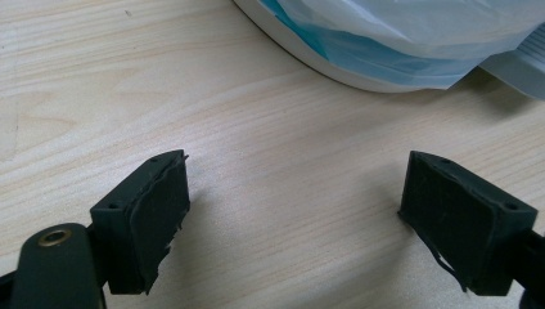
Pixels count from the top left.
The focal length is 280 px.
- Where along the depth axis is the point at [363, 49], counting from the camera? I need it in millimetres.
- 98 millimetres
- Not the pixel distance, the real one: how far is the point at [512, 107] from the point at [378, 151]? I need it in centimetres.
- 7 centimetres
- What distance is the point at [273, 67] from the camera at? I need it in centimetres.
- 14 centimetres
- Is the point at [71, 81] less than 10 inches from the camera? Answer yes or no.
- yes
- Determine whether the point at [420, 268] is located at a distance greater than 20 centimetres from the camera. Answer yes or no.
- no
